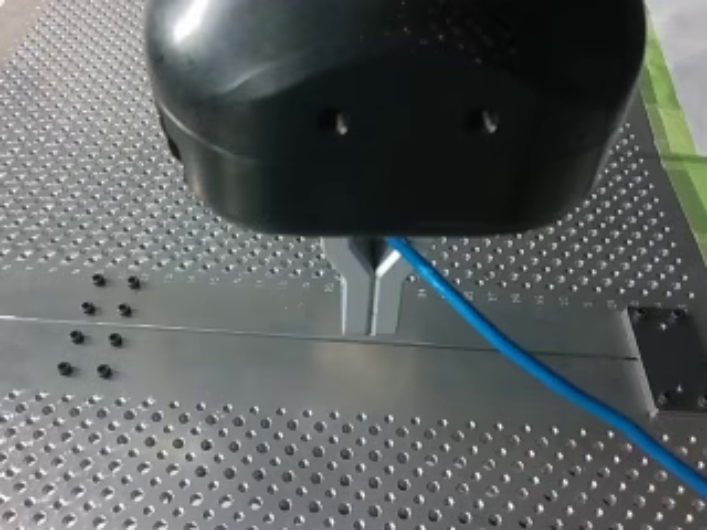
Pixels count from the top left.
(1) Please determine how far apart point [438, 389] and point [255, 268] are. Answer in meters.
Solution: They're about 0.192 m apart.
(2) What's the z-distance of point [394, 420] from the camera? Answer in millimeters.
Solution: That's 493 mm.
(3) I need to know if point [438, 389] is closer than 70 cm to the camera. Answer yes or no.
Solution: Yes.
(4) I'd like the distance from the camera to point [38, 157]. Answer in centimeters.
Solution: Maybe 67.0 cm.
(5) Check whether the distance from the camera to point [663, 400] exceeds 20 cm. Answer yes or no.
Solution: Yes.
